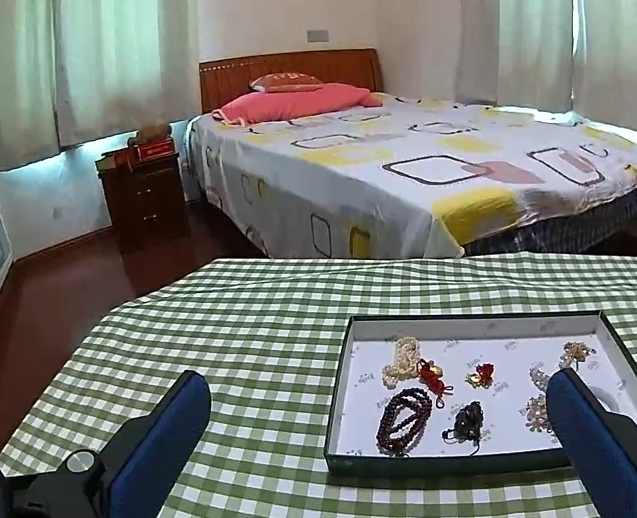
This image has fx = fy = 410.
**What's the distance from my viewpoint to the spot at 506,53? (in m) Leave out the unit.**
1.78

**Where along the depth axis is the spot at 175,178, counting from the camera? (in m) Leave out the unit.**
2.15

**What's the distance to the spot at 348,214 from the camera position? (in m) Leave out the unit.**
0.94

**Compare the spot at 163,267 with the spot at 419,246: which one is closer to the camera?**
spot at 419,246

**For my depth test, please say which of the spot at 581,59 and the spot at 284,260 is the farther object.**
spot at 581,59

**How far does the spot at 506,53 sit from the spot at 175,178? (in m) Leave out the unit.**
1.91

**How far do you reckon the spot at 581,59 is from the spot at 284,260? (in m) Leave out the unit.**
1.76

